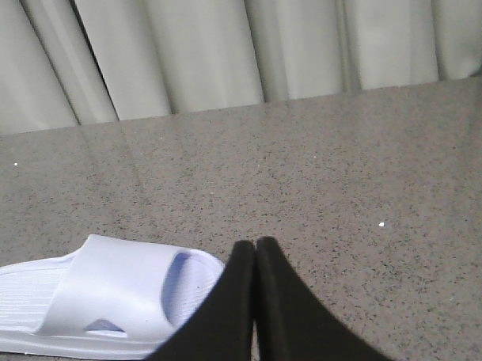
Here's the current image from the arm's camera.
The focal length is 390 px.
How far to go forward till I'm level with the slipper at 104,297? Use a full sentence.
Along the gripper's pointing direction, the slipper at 104,297 lies ahead of the fingertips by 134 millimetres.

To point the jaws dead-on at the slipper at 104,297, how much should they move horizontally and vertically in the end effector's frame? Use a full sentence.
To aim the arm at the slipper at 104,297, jog it 109 millimetres to the left and 120 millimetres down.

